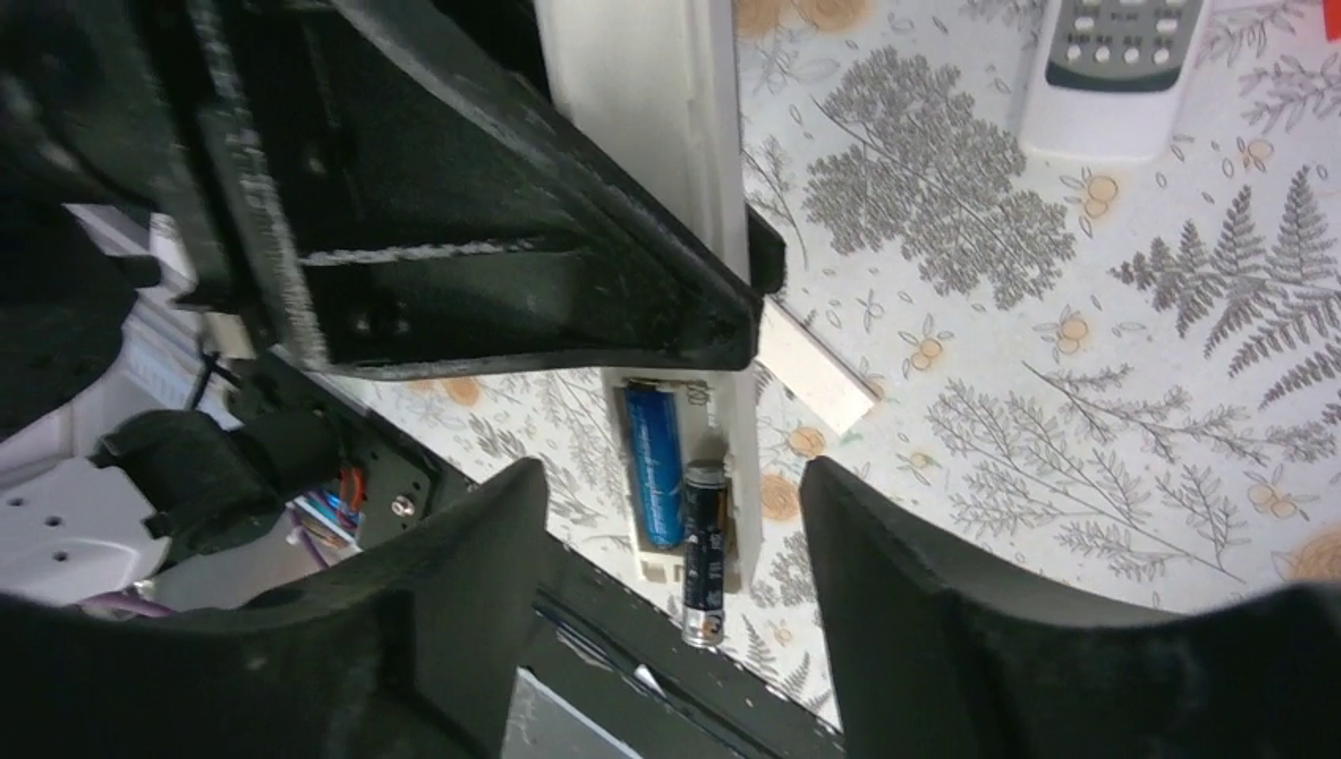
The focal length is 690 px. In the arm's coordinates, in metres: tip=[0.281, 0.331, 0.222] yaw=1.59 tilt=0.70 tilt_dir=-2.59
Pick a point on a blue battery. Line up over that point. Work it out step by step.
Blue battery: pixel (650, 448)
Where the gripper would land: (677, 467)
Error right in the image ≈ -0.006 m
Error up in the image ≈ 0.005 m
Image right, in the arm's axes = (cos(yaw), sin(yaw)) = (cos(1.59), sin(1.59)) = (-0.019, 1.000)
Image up, in the arm's axes = (-sin(yaw), cos(yaw)) = (-1.000, -0.019)
Move = error right × image right + error up × image up = -0.006 × (-0.019, 1.000) + 0.005 × (-1.000, -0.019) = (-0.005, -0.006) m
Goal = tip + move = (0.281, 0.331) + (-0.005, -0.006) = (0.276, 0.325) m
Length of the move = √((-0.005)² + (-0.006)²) = 0.008 m
Lined up already (within 0.02 m)? 0.008 < 0.02, so yes
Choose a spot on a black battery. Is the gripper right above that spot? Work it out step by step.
Black battery: pixel (704, 538)
Where the gripper would land: (677, 467)
Error right in the image ≈ 0.007 m
Error up in the image ≈ -0.015 m
Image right, in the arm's axes = (cos(yaw), sin(yaw)) = (cos(1.59), sin(1.59)) = (-0.019, 1.000)
Image up, in the arm's axes = (-sin(yaw), cos(yaw)) = (-1.000, -0.019)
Move = error right × image right + error up × image up = 0.007 × (-0.019, 1.000) + (-0.015) × (-1.000, -0.019) = (0.015, 0.007) m
Goal = tip + move = (0.281, 0.331) + (0.015, 0.007) = (0.296, 0.338) m
Length of the move = √(0.015² + 0.007²) = 0.017 m
Lined up (within 0.02 m)? 0.017 < 0.02, so yes
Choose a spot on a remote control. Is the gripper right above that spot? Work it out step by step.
Remote control: pixel (666, 95)
Where the gripper would land: (677, 467)
Error right in the image ≈ 0.006 m
Error up in the image ≈ 0.074 m
Image right, in the arm's axes = (cos(yaw), sin(yaw)) = (cos(1.59), sin(1.59)) = (-0.019, 1.000)
Image up, in the arm's axes = (-sin(yaw), cos(yaw)) = (-1.000, -0.019)
Move = error right × image right + error up × image up = 0.006 × (-0.019, 1.000) + 0.074 × (-1.000, -0.019) = (-0.074, 0.005) m
Goal = tip + move = (0.281, 0.331) + (-0.074, 0.005) = (0.207, 0.336) m
Length of the move = √((-0.074)² + 0.005²) = 0.074 m
Lined up (within 0.02 m)? 0.074 ≥ 0.02, so no
